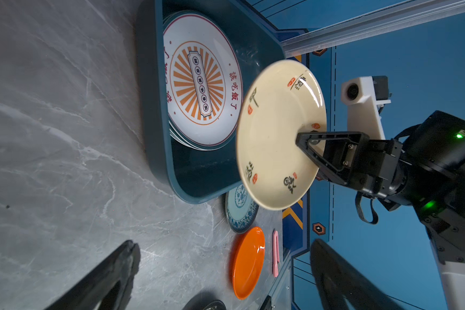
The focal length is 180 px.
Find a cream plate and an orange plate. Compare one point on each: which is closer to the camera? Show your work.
Cream plate: at (283, 110), depth ≈ 21.6 cm
Orange plate: at (249, 260), depth ≈ 46.2 cm
Compare the depths: 21.6 < 46.2
Answer: cream plate
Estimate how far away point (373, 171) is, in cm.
20.9
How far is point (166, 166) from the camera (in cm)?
17.8
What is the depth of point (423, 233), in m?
0.503
